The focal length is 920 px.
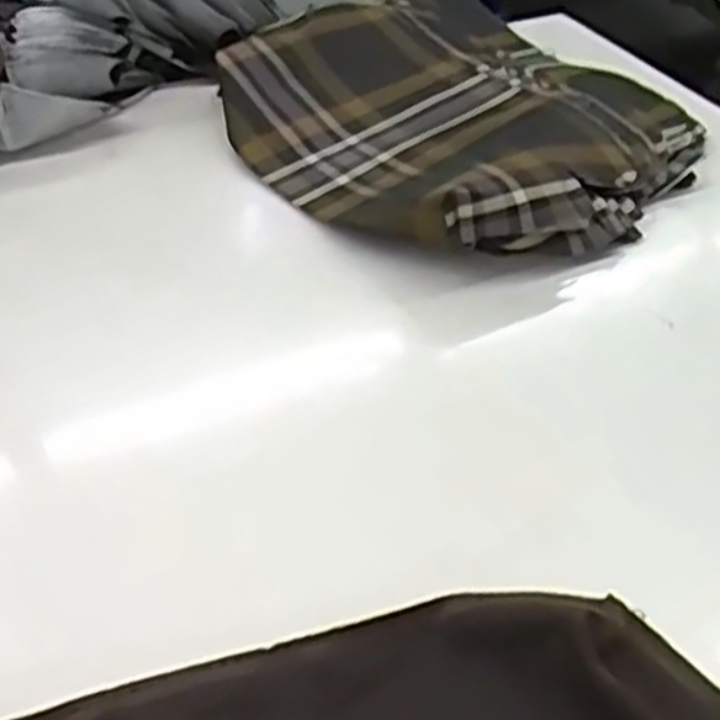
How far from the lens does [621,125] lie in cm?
51.2

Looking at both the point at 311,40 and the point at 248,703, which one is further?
the point at 311,40

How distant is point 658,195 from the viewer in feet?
1.617

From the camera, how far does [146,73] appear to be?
59.1 centimetres

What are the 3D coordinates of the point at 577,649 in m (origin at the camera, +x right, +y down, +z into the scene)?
(0.066, 0.087, 0.279)

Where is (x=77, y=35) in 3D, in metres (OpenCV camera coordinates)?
(-0.164, -0.188, 0.530)

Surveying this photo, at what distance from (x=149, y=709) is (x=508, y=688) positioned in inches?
4.15

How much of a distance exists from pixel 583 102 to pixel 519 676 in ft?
1.162

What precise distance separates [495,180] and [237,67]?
19.9cm

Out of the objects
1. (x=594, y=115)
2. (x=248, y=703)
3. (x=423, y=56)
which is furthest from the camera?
(x=423, y=56)

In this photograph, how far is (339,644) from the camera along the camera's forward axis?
0.288 meters

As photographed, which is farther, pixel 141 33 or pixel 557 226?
pixel 141 33

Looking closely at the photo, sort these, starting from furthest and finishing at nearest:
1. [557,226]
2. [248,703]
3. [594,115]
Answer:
[594,115] → [557,226] → [248,703]

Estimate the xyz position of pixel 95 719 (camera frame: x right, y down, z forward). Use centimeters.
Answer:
(-7.6, 10.4, 26.5)

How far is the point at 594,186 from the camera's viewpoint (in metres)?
0.461

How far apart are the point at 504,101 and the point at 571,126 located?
46mm

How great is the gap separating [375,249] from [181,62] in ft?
0.703

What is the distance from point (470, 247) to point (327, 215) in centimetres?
8.2

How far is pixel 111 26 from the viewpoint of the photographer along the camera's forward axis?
1.809 ft

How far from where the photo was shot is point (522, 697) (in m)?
0.271

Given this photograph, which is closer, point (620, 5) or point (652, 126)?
point (652, 126)

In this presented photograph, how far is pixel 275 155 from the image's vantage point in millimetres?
512

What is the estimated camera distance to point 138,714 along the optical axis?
10.48 inches
